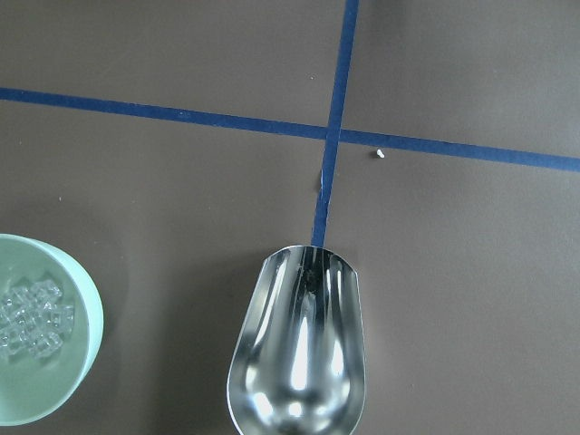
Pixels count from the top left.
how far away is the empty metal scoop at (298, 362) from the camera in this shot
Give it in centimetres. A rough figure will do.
31 cm
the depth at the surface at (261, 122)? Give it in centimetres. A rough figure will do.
33 cm
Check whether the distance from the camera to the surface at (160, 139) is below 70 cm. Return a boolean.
True
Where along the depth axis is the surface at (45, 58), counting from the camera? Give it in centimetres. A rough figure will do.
35 cm
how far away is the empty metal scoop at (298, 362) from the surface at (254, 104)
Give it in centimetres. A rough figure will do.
20 cm
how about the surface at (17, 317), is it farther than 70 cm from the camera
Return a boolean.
False
